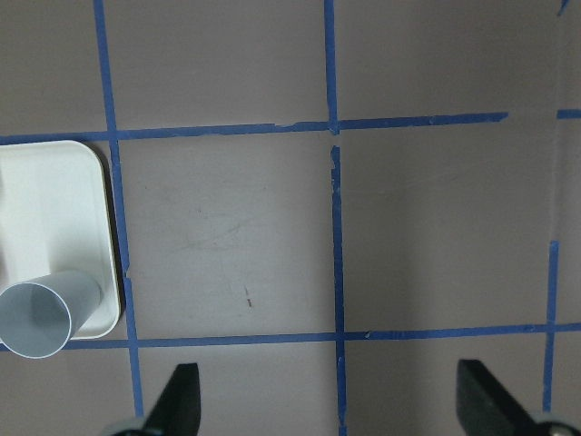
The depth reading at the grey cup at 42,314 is 0.46 m.
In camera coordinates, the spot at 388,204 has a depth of 0.46 m.
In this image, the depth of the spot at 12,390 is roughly 0.50 m.
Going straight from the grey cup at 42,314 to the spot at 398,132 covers 0.43 m.
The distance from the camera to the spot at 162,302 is 0.48 m.
